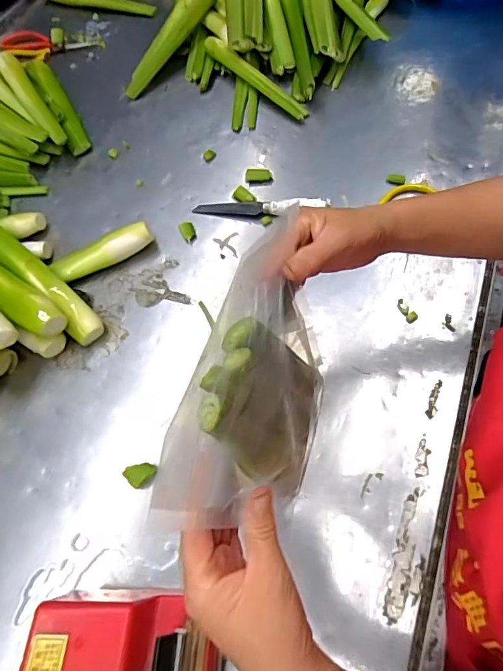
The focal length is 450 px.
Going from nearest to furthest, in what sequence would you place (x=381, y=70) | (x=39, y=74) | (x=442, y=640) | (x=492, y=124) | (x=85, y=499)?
(x=442, y=640)
(x=85, y=499)
(x=492, y=124)
(x=381, y=70)
(x=39, y=74)

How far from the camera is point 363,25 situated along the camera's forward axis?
27.35 inches

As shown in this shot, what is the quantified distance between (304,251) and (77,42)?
85.6cm

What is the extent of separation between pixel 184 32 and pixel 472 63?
537 millimetres

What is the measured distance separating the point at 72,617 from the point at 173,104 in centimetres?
73.6

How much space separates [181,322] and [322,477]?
0.879ft

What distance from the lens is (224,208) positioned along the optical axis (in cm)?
68.5

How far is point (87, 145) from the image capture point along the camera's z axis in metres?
0.774

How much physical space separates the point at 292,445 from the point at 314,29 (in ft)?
2.329

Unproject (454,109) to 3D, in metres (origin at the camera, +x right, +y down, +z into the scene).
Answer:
(0.343, -0.381, 0.660)

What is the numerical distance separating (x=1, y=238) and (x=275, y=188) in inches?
15.39

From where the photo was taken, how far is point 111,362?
622mm

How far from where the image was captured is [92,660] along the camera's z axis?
428 mm

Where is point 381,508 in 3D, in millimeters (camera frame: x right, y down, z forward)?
(142, 179, 492)

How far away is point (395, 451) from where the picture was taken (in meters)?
0.507

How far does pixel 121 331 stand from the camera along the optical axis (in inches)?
24.97

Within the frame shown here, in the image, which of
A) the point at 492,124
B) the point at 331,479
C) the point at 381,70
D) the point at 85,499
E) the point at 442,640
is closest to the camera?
the point at 442,640

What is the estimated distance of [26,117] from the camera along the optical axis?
2.525 ft

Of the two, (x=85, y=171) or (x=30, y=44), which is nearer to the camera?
(x=85, y=171)

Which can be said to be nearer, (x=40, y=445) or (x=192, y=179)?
(x=40, y=445)

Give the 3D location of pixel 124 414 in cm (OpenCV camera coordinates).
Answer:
(-14.6, 8.8, 59.4)

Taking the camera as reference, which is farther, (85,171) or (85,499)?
(85,171)

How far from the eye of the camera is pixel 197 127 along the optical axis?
2.478ft
